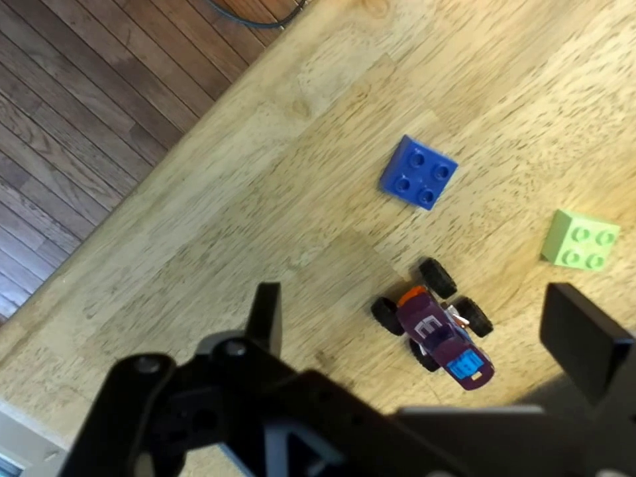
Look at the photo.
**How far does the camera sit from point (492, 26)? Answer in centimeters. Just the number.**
26

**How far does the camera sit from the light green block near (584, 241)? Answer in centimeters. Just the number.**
29

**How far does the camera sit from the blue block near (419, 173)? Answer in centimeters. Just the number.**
28

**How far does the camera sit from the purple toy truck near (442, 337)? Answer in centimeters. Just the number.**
29

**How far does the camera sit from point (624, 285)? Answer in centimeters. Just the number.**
33

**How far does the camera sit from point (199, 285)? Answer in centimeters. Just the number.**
33

